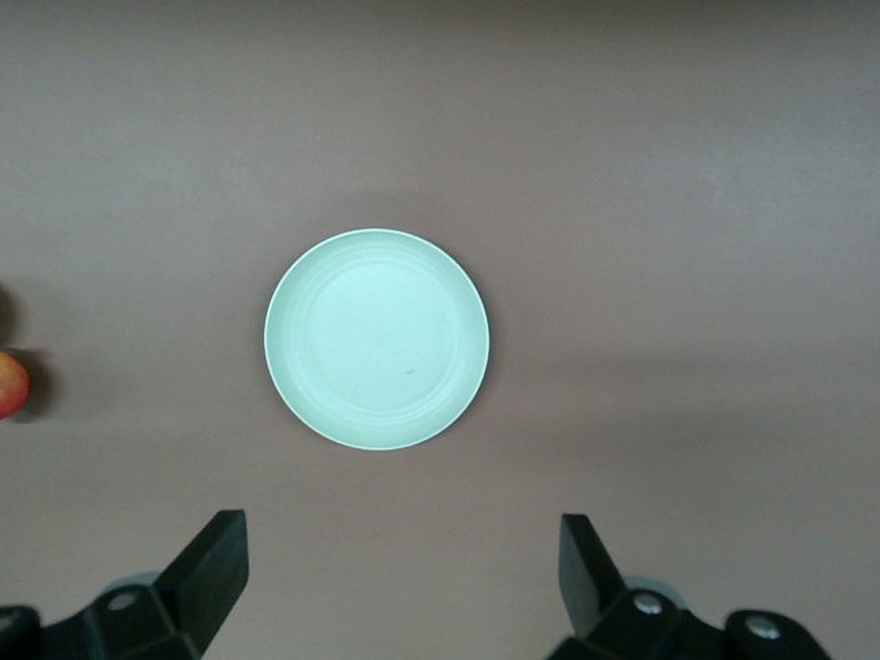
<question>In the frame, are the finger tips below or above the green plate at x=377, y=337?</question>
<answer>below</answer>
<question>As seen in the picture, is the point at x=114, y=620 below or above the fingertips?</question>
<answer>below</answer>
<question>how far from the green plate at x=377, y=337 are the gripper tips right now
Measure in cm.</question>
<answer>about 40.2 centimetres</answer>
